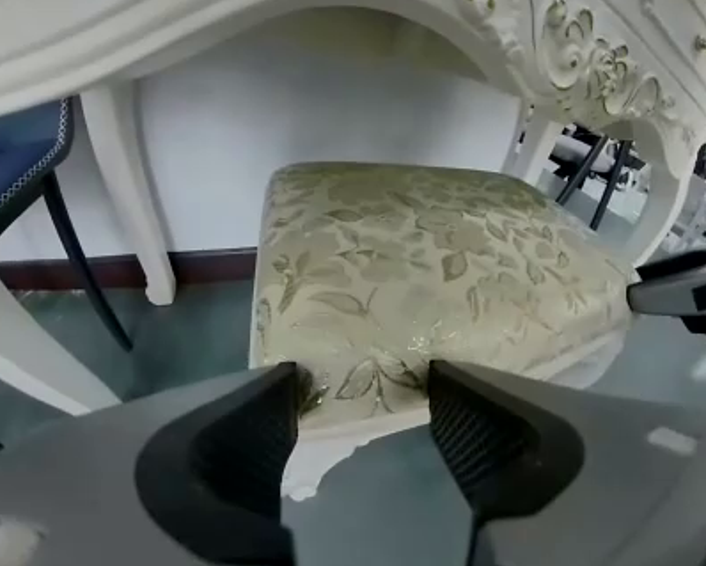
the spot at (291, 59) observed depth - 35 centimeters
camera range to the spot at (446, 61) - 41 centimeters
closer to camera (the spot at (149, 82) vs the spot at (517, 11)) - The spot at (517, 11)
the spot at (203, 206) range from camera - 51 centimeters
